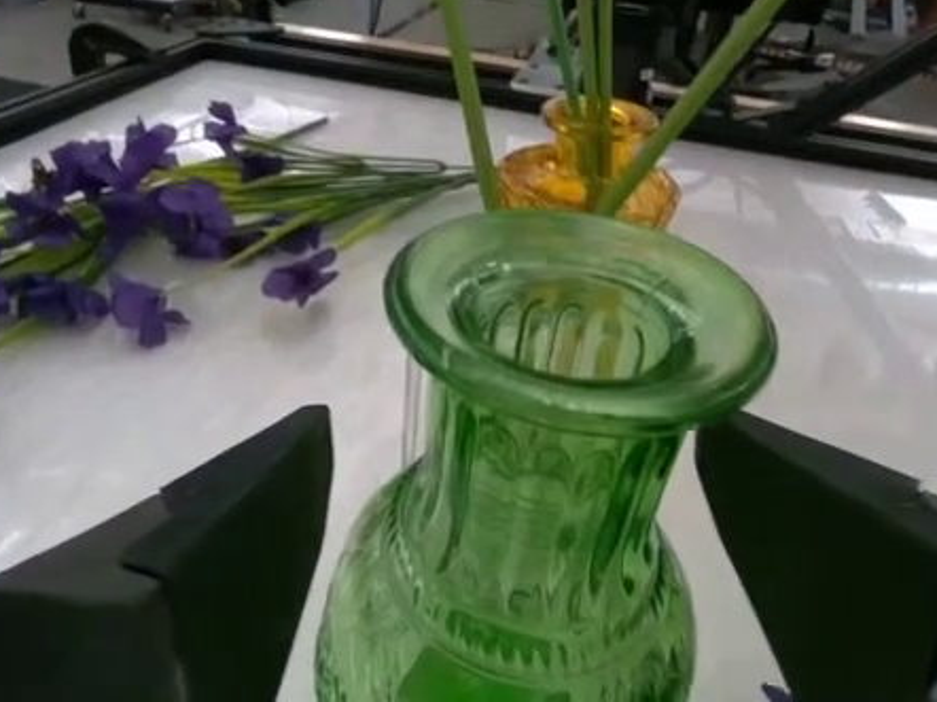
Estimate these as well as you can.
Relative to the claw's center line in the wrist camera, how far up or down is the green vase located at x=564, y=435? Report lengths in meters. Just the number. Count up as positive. +0.019
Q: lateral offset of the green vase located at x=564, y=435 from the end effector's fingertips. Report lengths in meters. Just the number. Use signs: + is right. +0.002
